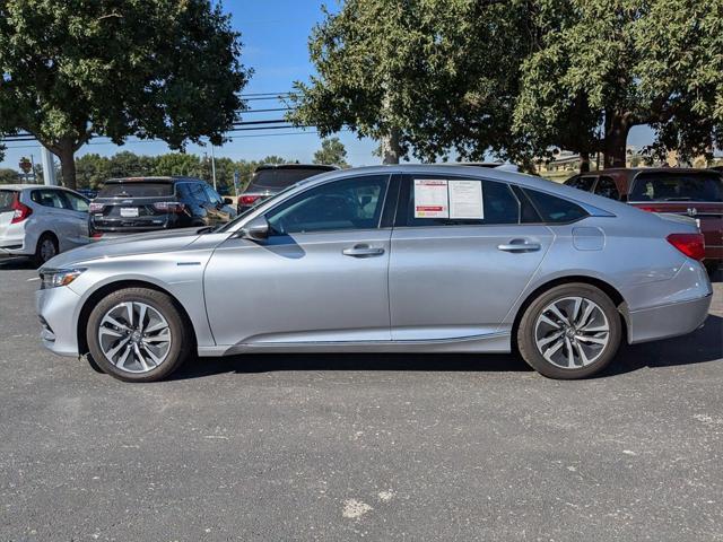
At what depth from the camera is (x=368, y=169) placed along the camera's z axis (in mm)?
4555

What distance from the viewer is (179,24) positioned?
16.0 m

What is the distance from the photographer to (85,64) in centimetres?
1404

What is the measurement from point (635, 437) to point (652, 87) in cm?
814

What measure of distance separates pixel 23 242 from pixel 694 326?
9.94 m

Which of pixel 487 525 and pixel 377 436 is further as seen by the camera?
pixel 377 436

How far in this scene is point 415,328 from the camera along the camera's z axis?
4.32 m

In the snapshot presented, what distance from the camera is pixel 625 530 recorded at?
2598 millimetres

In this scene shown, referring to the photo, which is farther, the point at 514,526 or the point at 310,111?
the point at 310,111

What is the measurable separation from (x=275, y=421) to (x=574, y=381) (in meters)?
2.24

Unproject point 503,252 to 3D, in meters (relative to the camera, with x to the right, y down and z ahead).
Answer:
(1.03, -0.14, 4.28)

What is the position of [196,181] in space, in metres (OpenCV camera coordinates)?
(-3.09, -1.68, 11.02)

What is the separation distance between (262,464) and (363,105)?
37.1 feet

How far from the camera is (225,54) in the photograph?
18.3 meters

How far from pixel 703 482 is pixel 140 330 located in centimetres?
370

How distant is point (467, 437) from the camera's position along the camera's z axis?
3.50 metres

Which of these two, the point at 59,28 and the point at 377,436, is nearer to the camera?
the point at 377,436

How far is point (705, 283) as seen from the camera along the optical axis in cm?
446

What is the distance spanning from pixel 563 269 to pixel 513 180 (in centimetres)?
79

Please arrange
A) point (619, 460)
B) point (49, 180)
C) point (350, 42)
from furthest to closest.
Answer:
point (49, 180), point (350, 42), point (619, 460)

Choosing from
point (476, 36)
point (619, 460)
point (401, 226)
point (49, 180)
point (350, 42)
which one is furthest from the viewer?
point (49, 180)

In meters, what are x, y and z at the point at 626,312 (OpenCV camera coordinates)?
(1.96, 0.31, 4.37)

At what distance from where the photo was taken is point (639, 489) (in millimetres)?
2924
